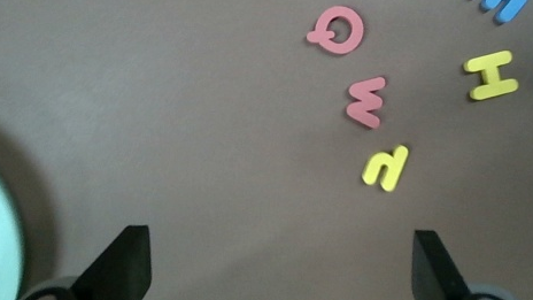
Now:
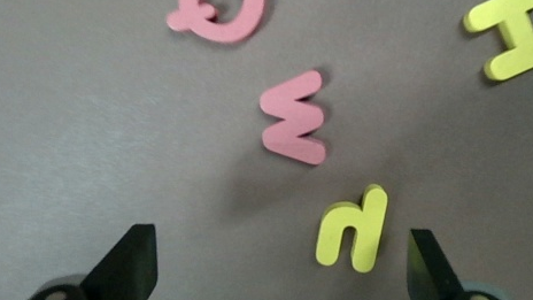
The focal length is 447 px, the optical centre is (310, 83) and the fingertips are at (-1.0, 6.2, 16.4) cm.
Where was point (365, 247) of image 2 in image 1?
[391, 177]
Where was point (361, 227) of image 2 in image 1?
[390, 166]
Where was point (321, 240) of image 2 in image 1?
[367, 170]
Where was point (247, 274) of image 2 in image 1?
[322, 183]
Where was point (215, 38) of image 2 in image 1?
[331, 50]
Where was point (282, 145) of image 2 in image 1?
[357, 115]
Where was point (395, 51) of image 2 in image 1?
[425, 74]
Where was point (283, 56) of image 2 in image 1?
[365, 66]
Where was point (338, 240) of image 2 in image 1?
[377, 171]
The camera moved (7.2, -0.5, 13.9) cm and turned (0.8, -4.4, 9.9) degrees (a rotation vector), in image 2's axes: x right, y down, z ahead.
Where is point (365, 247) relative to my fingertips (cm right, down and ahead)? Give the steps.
In image 1: (391, 177)
Lens distortion: small
Corrected for the turn = (391, 177) rotated by (-0.8, 4.4, -9.9) degrees = (443, 167)
Disparity in y = 167 - 247 = -80 px
Pixels from centre = 167 - 83 = 84 px
Depth = (focal length · move down - pixels from centre · move ahead) / disparity = (447 · (-0.5) - 84 · 13.9) / (-80) = (-223.5 - 1167.6) / (-80) = -1391.1 / (-80) = 17.4 cm
Right of the camera = (x - centre x) · depth / focal length = (365 - 310) · 17.4 / 447 = 2.1 cm
Down from the camera = (y - centre y) · depth / focal length = (247 - 83) · 17.4 / 447 = 6.4 cm
From the fingertips = (right, down, depth) - fingertips = (2.1, 6.4, 17.4) - (-1.0, 6.2, 16.4) = (3.1, 0.2, 1.0) cm
Between the fingers? maybe
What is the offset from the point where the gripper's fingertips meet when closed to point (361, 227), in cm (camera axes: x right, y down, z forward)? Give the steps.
In image 1: (390, 166)
Lens distortion: small
Corrected for the turn = (390, 166) rotated by (-0.8, 4.4, -9.9) degrees = (440, 156)
Disparity in x = 440 - 361 = 79 px
Pixels from centre = 440 - 310 = 130 px
Depth = (focal length · move right - pixels from centre · move ahead) / disparity = (447 · 7.2 - 130 · 13.9) / 79 = (3218.4 - 1807) / 79 = 1411.4 / 79 = 17.9 cm
Right of the camera = (x - centre x) · depth / focal length = (361 - 310) · 17.9 / 447 = 2.0 cm
Down from the camera = (y - centre y) · depth / focal length = (227 - 83) · 17.9 / 447 = 5.8 cm
From the fingertips = (right, down, depth) - fingertips = (2.0, 5.8, 17.9) - (-1.0, 6.2, 16.4) = (3.0, -0.4, 1.5) cm
Between the fingers? maybe
